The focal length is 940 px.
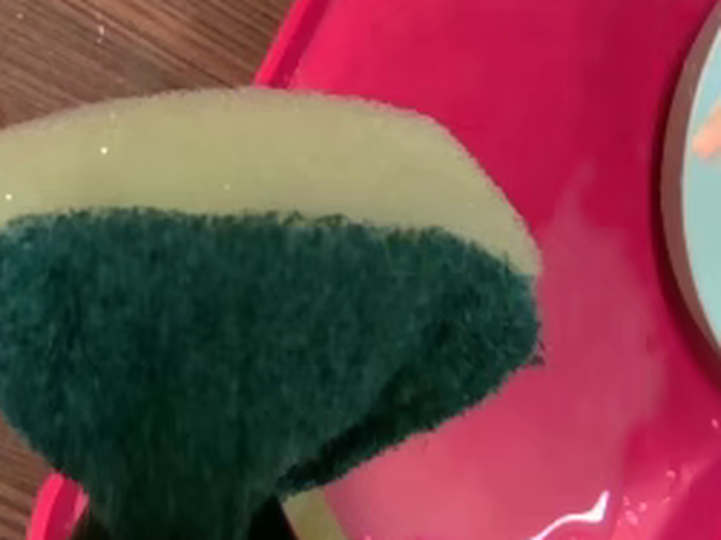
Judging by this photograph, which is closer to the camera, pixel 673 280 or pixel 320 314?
pixel 320 314

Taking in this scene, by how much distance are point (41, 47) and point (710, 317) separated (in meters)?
0.22

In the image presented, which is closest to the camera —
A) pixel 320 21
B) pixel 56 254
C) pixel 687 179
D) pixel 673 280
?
pixel 56 254

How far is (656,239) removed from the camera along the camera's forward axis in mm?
327

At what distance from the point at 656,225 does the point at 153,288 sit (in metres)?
0.28

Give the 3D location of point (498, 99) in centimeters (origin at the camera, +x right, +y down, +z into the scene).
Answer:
(4.1, -5.3, 29.6)

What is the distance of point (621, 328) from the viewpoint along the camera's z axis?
32.2 cm

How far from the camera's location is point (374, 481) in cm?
28.4

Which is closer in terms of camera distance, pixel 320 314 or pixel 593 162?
pixel 320 314

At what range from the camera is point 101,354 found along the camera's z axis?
69 millimetres

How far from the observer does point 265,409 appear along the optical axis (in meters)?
0.07

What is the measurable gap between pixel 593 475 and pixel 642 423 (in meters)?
0.02

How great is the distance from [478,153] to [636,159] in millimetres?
59

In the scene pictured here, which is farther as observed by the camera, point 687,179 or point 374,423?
point 687,179

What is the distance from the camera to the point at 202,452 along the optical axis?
0.243 ft

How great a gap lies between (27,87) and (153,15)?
0.04 metres

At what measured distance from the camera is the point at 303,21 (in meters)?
0.25

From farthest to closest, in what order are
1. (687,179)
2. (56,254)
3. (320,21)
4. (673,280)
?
(673,280) > (687,179) > (320,21) > (56,254)

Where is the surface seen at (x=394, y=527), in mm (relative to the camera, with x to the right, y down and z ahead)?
(9, 75, 289)

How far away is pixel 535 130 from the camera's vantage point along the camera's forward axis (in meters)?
0.30

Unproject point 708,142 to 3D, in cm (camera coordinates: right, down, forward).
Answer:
(11.1, -4.3, 32.6)

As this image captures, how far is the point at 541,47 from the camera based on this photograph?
0.30 m

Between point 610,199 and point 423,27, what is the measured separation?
8.5cm
